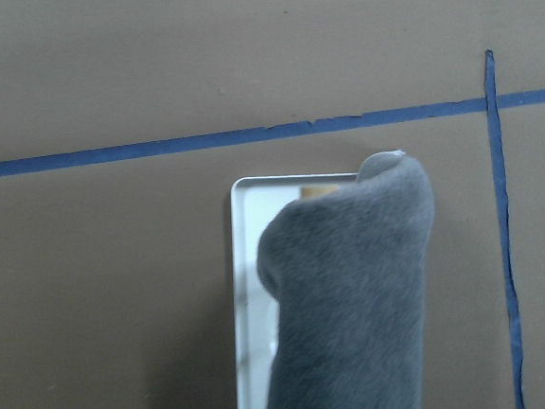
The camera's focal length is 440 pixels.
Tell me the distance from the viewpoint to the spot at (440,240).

about 312 mm

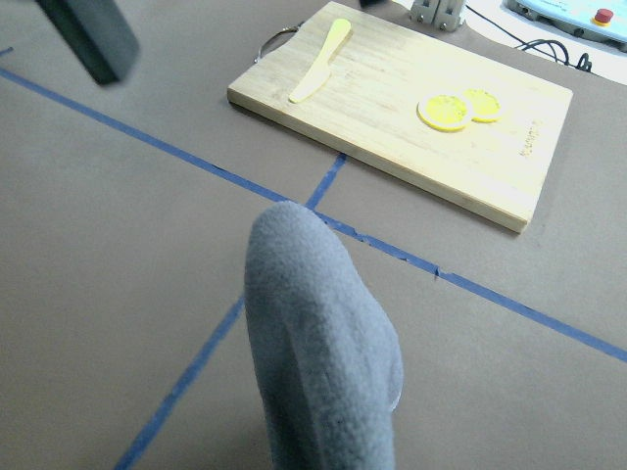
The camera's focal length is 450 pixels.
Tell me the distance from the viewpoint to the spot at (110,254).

about 362 mm

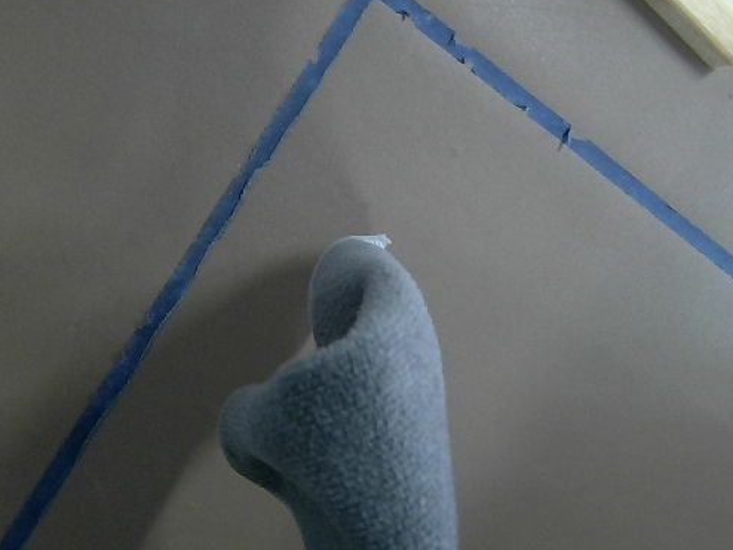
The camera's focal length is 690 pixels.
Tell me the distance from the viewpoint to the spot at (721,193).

about 388 mm

